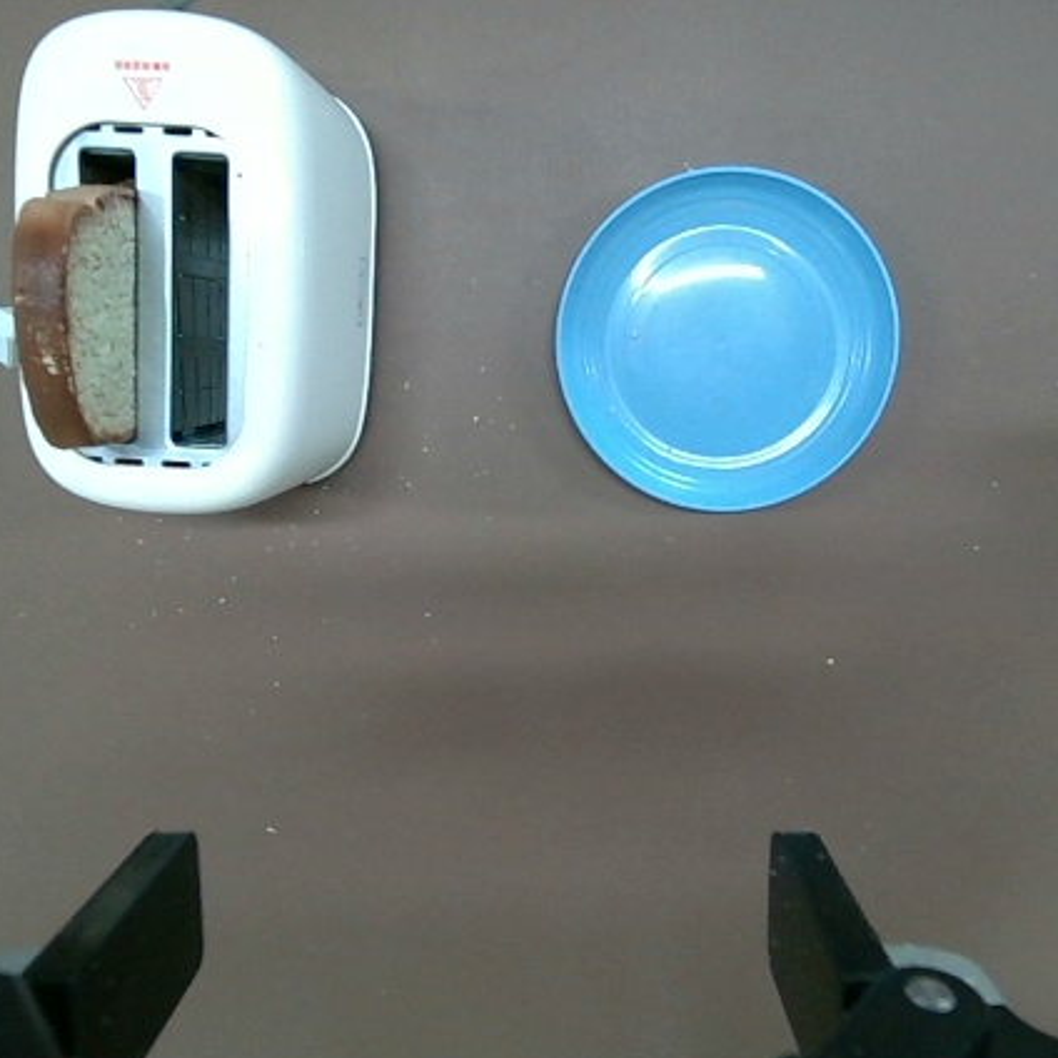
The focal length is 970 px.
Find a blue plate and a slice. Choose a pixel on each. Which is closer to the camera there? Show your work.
Blue plate: at (727, 315), depth ~ 57.6 cm
Slice: at (73, 233), depth ~ 36.4 cm
Comparison: 36.4 < 57.6
Answer: slice
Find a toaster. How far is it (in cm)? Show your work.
Position in the image: (250, 165)
Edges: (195, 13), (195, 512)
Apparent span = 512 - 13 = 499 px
Physical span ~ 21.9 cm
Distance from the camera = focal length * physical span / apparent span = 970 * 21.9 / 499 = 42.6 cm
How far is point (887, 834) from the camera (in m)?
0.630
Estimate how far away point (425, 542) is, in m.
0.607
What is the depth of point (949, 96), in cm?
56.2
